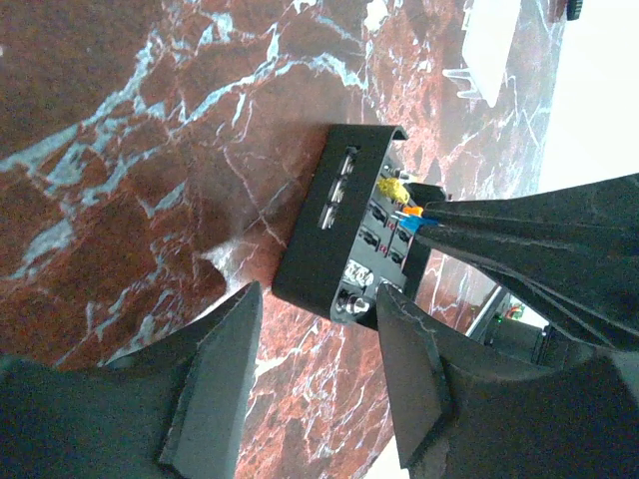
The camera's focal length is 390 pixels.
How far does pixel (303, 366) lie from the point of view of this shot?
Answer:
About 20.4 centimeters.
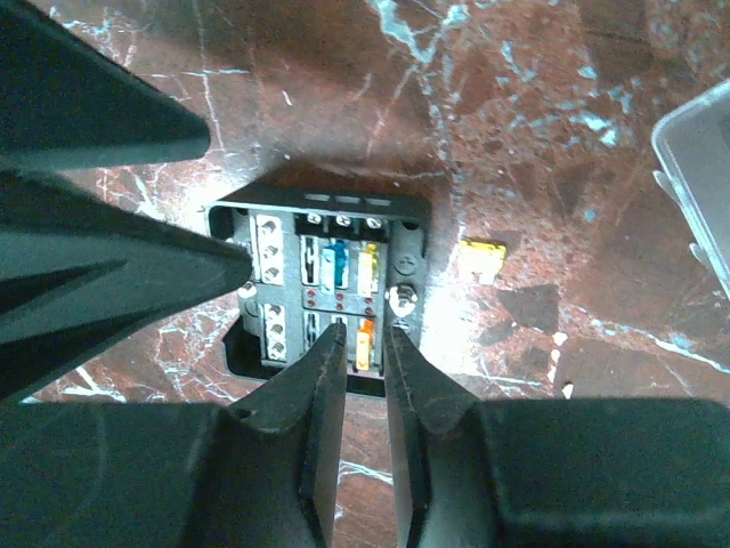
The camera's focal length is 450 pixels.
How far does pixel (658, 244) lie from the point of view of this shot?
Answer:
About 17.8 centimeters.
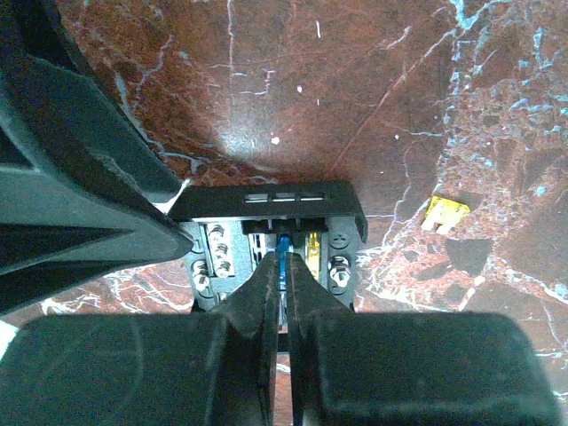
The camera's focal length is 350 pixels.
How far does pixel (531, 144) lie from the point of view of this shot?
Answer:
About 15.6 centimeters.
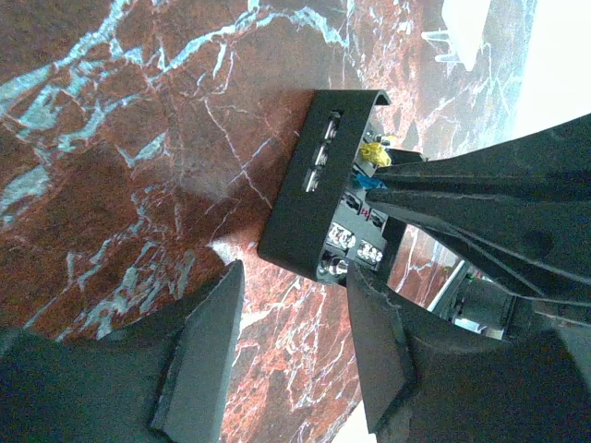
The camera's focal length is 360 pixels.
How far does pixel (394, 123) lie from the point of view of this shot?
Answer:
About 24.5 centimeters.
